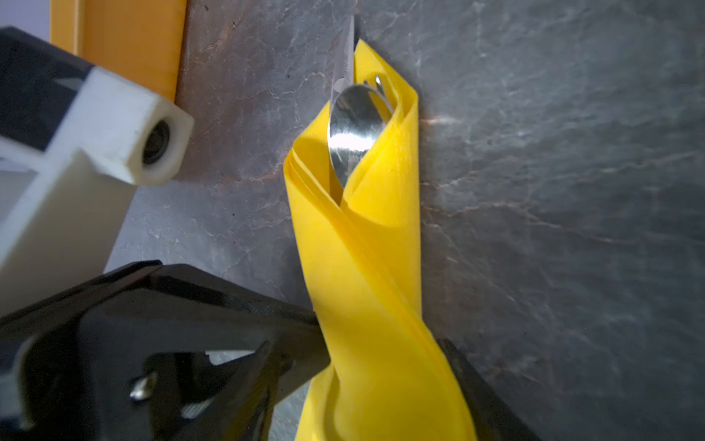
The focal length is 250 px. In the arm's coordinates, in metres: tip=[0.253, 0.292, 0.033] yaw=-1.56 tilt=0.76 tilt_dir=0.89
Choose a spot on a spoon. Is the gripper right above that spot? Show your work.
Spoon: at (361, 109)
Spot straight below the gripper: (382, 330)
Gap right in the picture ≈ 0.000 m
Gap up in the picture ≈ 0.088 m
Picture right, in the arm's axes = (cos(yaw), sin(yaw)) = (cos(-1.56), sin(-1.56)) = (0.011, -1.000)
Picture up, in the arm's axes = (-sin(yaw), cos(yaw)) = (1.000, 0.011)
Move = gap right × picture right + gap up × picture up = 0.000 × (0.011, -1.000) + 0.088 × (1.000, 0.011) = (0.088, 0.001) m
New position = tip + move = (0.253, 0.292) + (0.088, 0.001) = (0.341, 0.293) m
Length of the move = √(0.088² + 0.001²) = 0.088 m
Lined up (within 0.02 m)? 0.088 ≥ 0.02, so no
